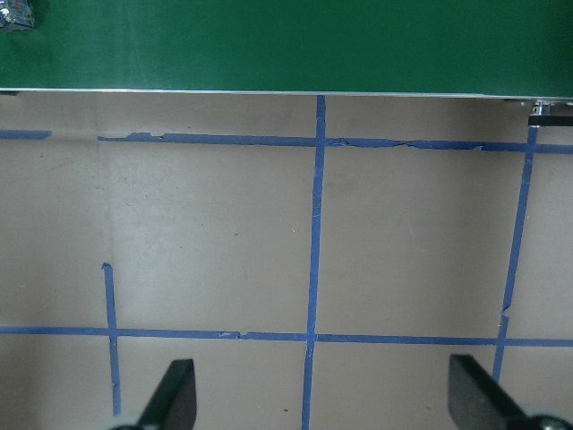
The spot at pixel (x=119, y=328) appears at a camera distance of 51.2 centimetres.
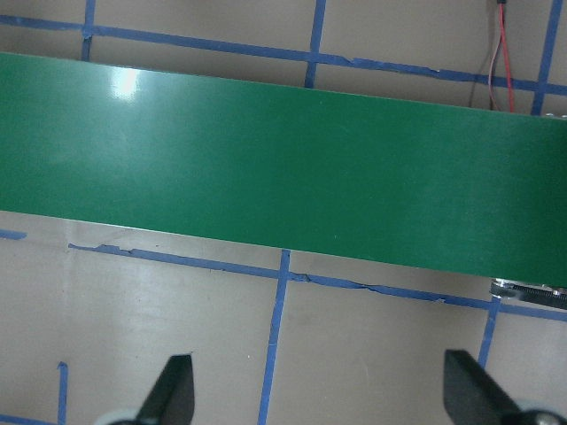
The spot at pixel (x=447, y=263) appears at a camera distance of 37.5 centimetres.
